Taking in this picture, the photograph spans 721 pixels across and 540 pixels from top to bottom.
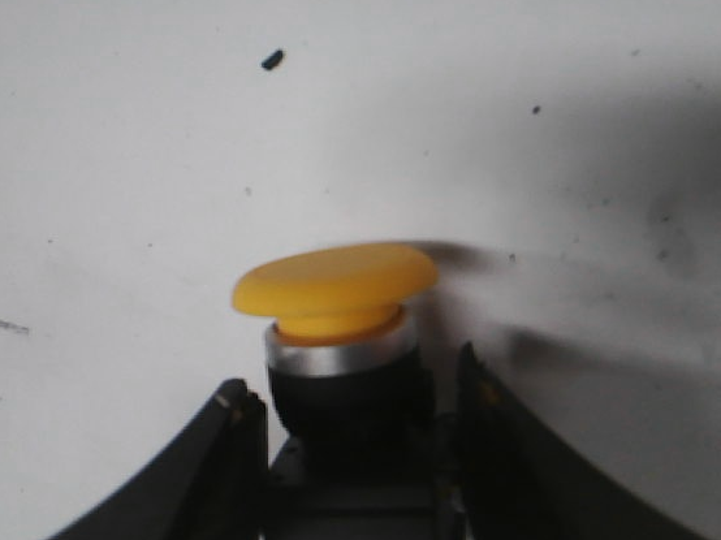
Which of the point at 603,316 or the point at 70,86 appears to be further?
the point at 70,86

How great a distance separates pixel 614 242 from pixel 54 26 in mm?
153

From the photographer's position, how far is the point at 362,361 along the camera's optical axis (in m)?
0.107

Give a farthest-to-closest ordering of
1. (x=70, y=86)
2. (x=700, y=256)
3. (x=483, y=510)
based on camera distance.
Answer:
1. (x=70, y=86)
2. (x=700, y=256)
3. (x=483, y=510)

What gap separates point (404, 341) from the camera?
0.368 ft

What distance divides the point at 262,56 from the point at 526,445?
0.349 ft

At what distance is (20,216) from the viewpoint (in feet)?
0.609

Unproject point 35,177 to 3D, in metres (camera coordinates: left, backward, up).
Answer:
(0.093, -0.181, 0.026)

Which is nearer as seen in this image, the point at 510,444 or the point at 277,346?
the point at 510,444

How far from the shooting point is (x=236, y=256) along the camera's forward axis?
15.9 centimetres

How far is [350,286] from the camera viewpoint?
108 mm

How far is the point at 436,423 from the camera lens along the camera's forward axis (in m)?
0.122

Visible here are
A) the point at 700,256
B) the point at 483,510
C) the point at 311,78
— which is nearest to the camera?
the point at 483,510

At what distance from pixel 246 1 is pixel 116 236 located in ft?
0.232

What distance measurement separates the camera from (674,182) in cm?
12.1

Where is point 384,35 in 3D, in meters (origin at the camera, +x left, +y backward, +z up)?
(-0.005, -0.138, 0.051)

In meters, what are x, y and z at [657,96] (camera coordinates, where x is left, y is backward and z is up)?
(-0.055, -0.120, 0.032)

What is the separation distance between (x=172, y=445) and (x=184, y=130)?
0.094 m

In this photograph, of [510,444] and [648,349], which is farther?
[648,349]

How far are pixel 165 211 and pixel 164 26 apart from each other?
46 millimetres

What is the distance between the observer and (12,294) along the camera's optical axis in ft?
0.625

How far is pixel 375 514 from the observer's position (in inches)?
3.92
